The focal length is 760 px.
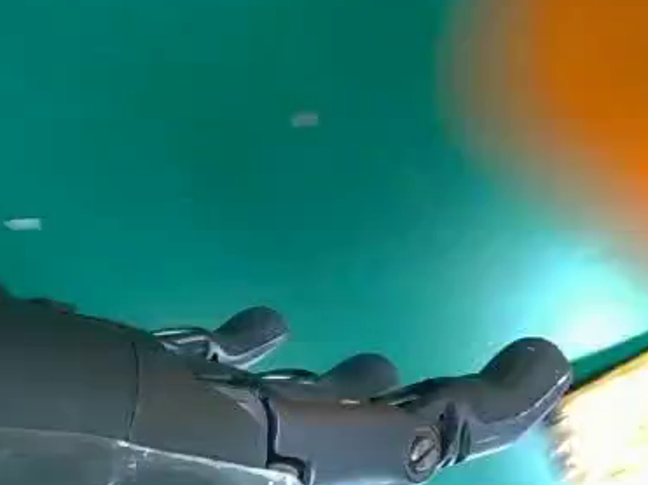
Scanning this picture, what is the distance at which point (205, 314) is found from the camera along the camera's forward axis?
27.5 centimetres

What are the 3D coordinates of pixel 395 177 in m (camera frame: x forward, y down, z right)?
(0.250, -0.022, 0.024)

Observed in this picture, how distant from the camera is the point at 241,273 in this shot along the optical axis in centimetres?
26.4

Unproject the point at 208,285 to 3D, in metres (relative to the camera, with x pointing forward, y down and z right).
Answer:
(0.264, 0.014, -0.039)

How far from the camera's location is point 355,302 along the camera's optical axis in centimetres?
29.1

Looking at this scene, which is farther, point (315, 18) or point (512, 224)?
point (512, 224)

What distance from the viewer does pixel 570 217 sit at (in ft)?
0.95

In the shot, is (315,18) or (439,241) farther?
(439,241)

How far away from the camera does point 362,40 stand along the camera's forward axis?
0.692ft

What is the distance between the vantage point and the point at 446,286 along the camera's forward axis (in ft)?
0.98

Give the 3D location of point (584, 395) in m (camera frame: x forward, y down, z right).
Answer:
(0.371, 0.075, 0.129)

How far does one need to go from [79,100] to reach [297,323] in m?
0.12

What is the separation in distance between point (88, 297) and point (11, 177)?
55 millimetres

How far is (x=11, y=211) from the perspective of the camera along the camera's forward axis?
0.733ft

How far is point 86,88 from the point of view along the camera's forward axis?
201 millimetres

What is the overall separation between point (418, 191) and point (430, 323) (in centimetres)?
7.5

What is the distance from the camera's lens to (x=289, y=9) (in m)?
0.20

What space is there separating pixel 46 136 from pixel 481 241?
0.518ft

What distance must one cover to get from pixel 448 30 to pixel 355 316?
12.4cm

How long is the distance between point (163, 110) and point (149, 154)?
1.5cm
